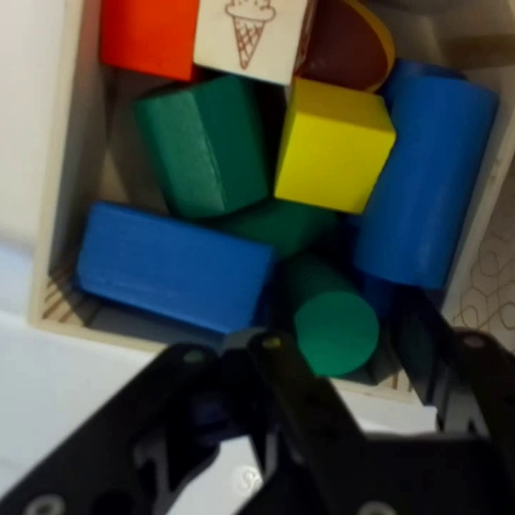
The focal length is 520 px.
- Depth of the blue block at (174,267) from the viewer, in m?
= 0.159
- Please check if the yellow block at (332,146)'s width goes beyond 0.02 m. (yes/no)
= Yes
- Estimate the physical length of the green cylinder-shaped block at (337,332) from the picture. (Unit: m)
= 0.040
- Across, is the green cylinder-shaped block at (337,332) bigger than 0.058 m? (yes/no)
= No
